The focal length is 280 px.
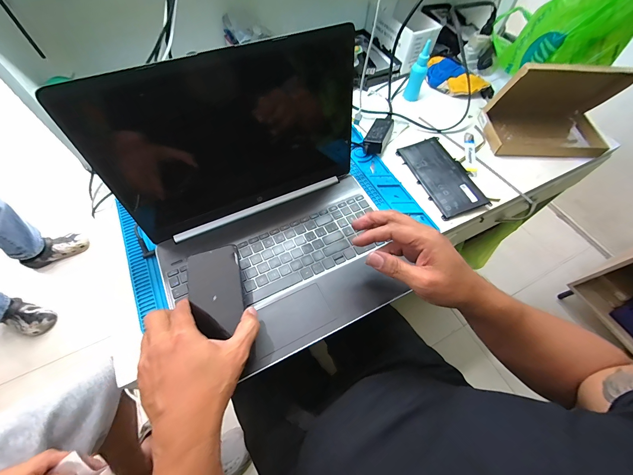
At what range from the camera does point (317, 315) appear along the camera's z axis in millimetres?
386

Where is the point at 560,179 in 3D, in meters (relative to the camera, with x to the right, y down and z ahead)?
(0.499, -0.117, 0.563)

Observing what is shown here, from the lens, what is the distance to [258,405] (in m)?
0.48

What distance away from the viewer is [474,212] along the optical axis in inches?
19.57

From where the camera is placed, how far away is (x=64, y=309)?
44.46 inches

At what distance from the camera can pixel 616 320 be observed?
3.396ft

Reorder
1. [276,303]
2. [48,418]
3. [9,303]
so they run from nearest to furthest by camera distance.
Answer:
1. [276,303]
2. [48,418]
3. [9,303]

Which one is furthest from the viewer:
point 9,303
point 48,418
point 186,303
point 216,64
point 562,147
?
point 9,303

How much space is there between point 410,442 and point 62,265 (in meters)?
1.55

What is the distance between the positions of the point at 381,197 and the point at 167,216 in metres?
0.41

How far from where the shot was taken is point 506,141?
1.971ft

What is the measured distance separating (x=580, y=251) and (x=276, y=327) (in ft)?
5.25

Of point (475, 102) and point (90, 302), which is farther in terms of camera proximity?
point (90, 302)

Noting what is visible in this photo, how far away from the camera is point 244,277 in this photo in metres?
0.41

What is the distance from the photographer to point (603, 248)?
4.131 feet

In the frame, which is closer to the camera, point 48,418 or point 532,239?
point 48,418

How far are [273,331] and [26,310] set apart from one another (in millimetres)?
1253

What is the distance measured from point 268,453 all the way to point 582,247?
1634 mm

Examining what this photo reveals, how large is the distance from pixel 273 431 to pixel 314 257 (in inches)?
11.88

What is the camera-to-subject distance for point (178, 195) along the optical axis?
550 millimetres

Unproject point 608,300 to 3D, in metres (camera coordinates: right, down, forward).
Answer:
(1.112, 0.241, 1.048)

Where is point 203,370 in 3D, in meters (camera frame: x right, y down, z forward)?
(-0.113, 0.134, 0.277)

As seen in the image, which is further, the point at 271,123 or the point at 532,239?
the point at 532,239
